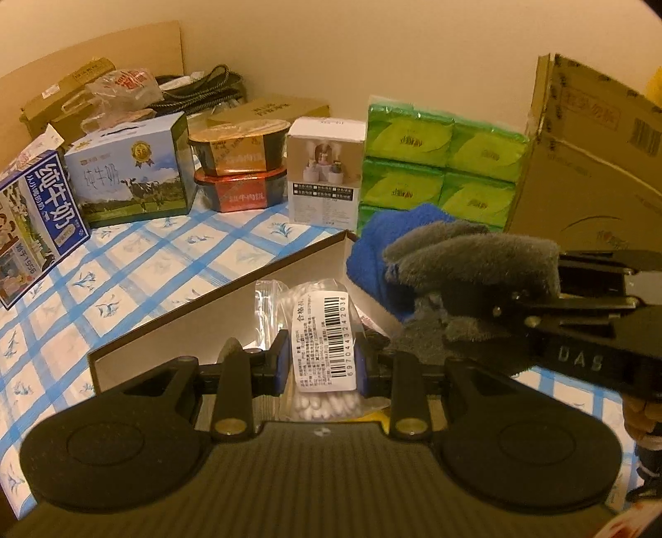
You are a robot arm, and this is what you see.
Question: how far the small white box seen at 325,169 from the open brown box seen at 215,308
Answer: The open brown box seen at 215,308 lies at a distance from the small white box seen at 325,169 of about 0.312 m.

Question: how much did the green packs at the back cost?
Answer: can't tell the price from the photo.

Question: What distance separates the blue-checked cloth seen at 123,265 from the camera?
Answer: The photo places the blue-checked cloth seen at 123,265 at a depth of 0.501 m.

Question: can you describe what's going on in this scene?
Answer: a black gripper is holding a clear plastic bag with a barcode label over a box, while another gripper on the right holds some fuzzy cloths. they're above a surface covered in a blue and white checked cloth. behind them are cartons, round tubs, green packs and a big piece of cardboard against a plain wall.

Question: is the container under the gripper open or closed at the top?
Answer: open at the top

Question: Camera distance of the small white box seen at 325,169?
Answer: In this image, the depth of the small white box seen at 325,169 is roughly 0.516 m.

